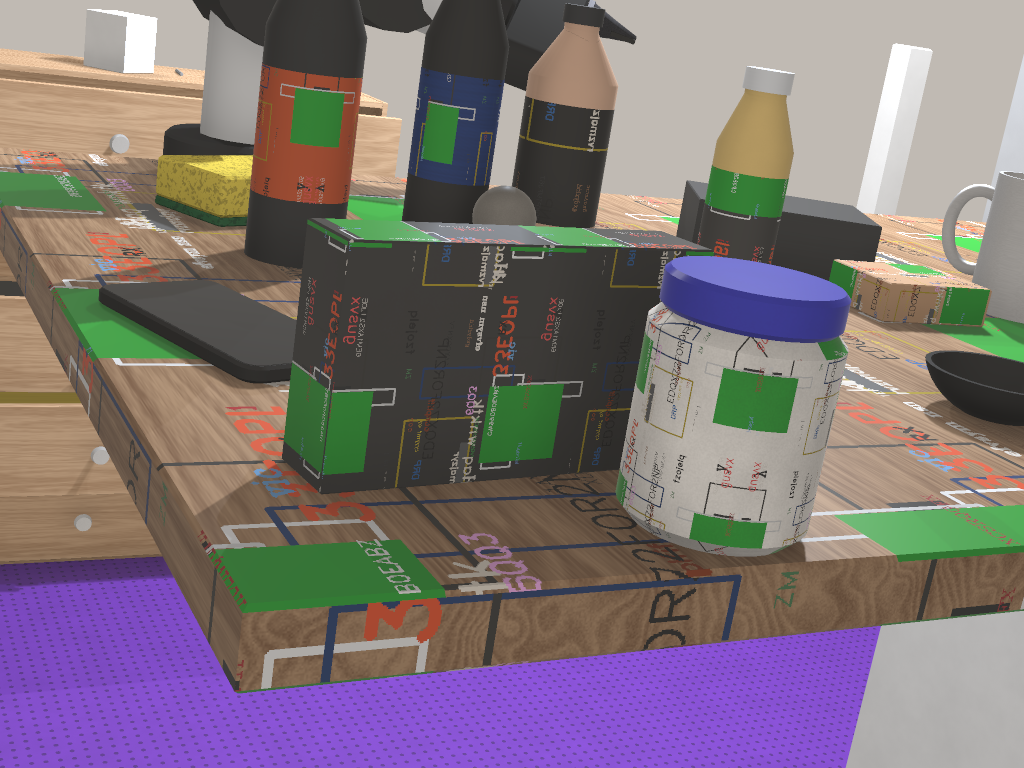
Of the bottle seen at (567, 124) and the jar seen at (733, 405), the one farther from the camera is the bottle.
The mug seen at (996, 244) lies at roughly 101.3 centimetres from the camera.
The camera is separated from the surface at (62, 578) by 218.7 centimetres.
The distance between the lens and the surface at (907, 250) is 126.6 centimetres.
